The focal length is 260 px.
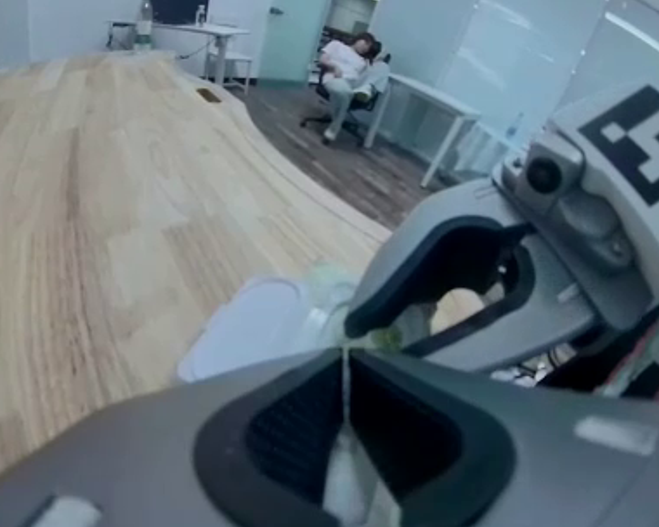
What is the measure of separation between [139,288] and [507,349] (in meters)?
0.25

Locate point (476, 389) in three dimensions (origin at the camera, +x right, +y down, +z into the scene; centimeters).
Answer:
(4.5, 4.1, 7.3)

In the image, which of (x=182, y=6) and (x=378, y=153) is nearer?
(x=182, y=6)

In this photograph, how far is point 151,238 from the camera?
227 millimetres

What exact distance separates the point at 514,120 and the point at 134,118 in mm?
2867

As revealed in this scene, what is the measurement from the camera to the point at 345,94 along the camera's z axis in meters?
1.97

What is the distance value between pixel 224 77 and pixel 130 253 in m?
3.63

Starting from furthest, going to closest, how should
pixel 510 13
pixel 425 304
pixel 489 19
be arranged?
1. pixel 489 19
2. pixel 510 13
3. pixel 425 304

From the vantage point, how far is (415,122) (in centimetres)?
250.9

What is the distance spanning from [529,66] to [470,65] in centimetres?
59.6

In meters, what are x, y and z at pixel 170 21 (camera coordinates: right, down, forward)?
(-1.294, -1.840, 1.337)

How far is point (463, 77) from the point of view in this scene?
207.2 centimetres

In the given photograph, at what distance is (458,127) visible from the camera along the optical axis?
5.970ft

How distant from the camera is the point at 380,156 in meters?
2.47

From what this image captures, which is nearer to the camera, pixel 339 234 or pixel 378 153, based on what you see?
pixel 339 234

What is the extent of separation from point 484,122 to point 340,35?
2773mm

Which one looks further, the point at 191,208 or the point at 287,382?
the point at 191,208

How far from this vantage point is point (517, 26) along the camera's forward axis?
1486 millimetres

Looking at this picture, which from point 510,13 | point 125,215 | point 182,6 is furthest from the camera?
point 510,13

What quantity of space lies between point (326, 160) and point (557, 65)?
2368mm

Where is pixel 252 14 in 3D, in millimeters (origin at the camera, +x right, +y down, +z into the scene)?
(-1009, -3036, 2294)

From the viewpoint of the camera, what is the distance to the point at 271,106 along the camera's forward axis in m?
2.68

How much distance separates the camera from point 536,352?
0.297ft
